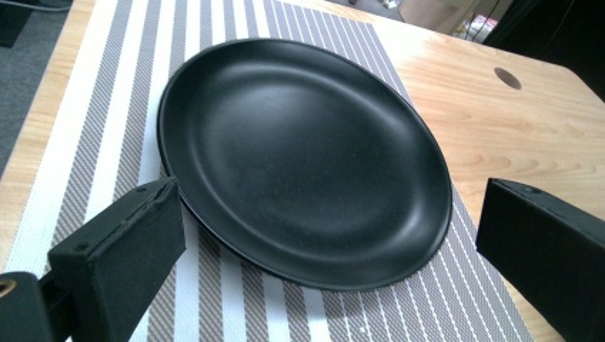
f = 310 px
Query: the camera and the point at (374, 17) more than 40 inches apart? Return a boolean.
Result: False
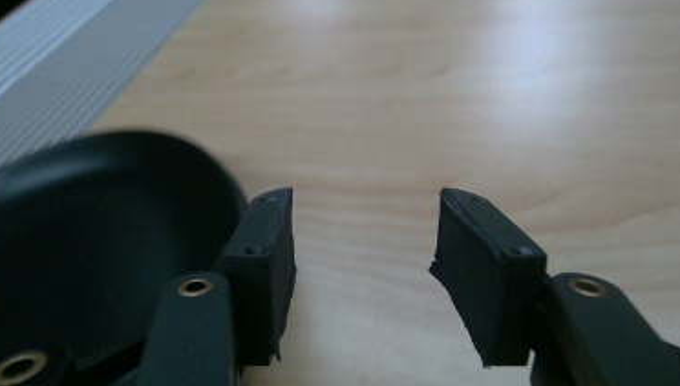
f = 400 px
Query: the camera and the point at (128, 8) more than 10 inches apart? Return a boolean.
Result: True
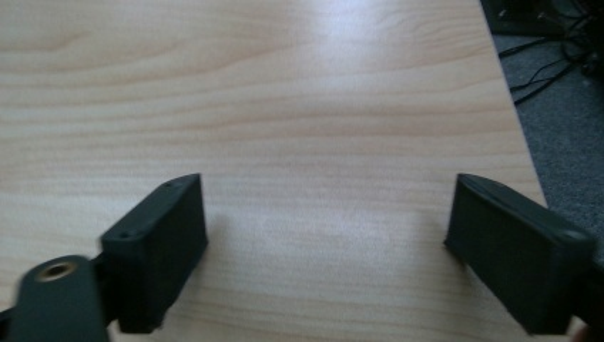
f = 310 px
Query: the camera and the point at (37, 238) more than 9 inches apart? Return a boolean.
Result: False
